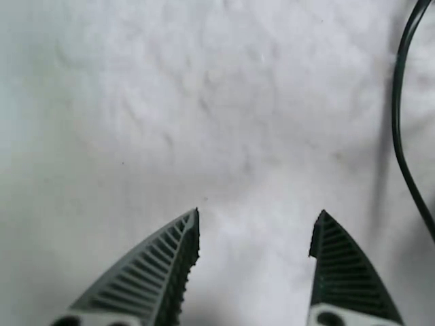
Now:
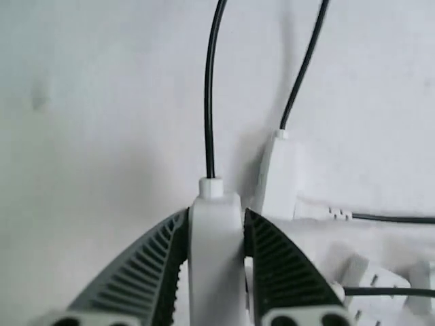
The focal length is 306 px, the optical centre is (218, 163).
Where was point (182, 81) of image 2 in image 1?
out of view
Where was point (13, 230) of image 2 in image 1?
out of view
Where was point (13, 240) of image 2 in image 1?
out of view
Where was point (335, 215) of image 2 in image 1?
out of view
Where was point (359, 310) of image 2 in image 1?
out of view
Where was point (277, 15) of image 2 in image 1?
out of view
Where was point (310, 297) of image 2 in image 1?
on the gripper
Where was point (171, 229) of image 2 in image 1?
on the gripper
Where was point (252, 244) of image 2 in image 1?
on the gripper
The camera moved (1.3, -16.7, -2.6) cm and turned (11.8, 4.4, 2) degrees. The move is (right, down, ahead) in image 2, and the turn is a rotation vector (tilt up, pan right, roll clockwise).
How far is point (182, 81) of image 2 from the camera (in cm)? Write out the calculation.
Match in image 1: out of view, so can't triangulate
Estimated depth: about 22.5 cm
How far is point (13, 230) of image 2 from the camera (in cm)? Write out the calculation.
Match in image 1: out of view, so can't triangulate
Estimated depth: about 21.4 cm
